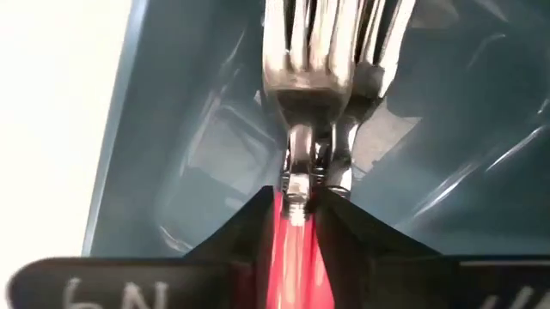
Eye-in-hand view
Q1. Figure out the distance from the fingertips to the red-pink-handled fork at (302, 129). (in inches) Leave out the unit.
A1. 1.2

